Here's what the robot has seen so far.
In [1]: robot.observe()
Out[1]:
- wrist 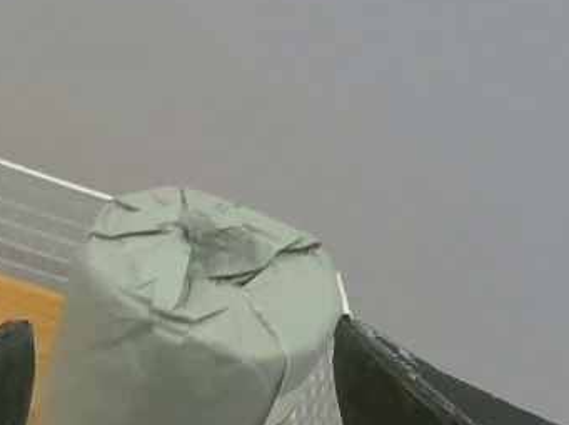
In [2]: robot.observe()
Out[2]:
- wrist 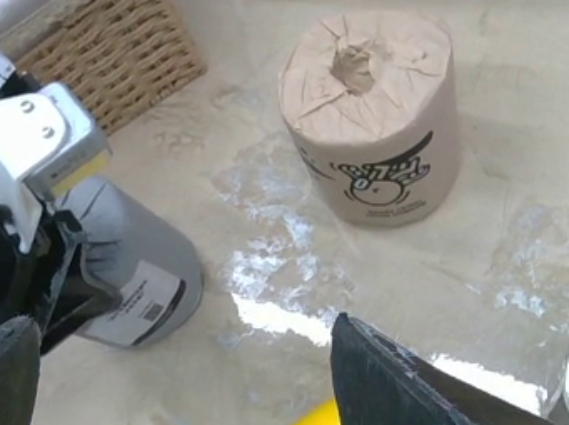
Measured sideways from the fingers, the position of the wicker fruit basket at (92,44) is 0.075 meters to the left.
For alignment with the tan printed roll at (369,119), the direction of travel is right.
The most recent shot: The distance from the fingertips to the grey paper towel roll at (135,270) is 0.282 meters.
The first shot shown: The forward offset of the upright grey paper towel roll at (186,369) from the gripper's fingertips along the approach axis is 0.020 meters.
